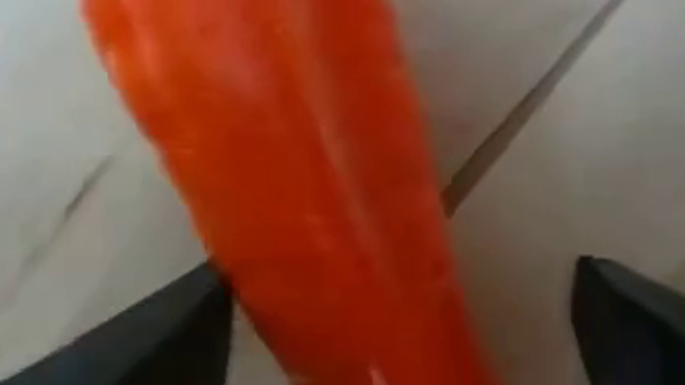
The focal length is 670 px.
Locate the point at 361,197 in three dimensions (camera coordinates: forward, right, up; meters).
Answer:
(0.082, 0.002, -0.001)

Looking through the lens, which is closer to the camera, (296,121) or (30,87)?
(296,121)

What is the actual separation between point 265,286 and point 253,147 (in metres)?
0.019

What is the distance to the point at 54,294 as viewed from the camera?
12.6cm

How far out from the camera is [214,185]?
83 mm

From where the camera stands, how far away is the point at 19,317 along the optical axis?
0.128 meters

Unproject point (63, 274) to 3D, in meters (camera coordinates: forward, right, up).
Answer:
(0.126, -0.052, -0.015)

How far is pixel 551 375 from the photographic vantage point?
108 millimetres

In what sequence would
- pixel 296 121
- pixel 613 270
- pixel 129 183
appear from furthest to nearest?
pixel 129 183 → pixel 613 270 → pixel 296 121

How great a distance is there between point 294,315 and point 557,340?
4.7 centimetres

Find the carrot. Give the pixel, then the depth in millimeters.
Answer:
[301,185], 80 millimeters

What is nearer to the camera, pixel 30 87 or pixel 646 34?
pixel 646 34

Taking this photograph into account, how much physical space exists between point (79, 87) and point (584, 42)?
0.088 m

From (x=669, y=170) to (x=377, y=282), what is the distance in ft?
0.170

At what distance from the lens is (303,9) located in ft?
0.249

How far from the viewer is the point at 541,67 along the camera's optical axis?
0.106m

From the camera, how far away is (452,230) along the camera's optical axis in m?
0.110

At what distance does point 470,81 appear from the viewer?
0.108m
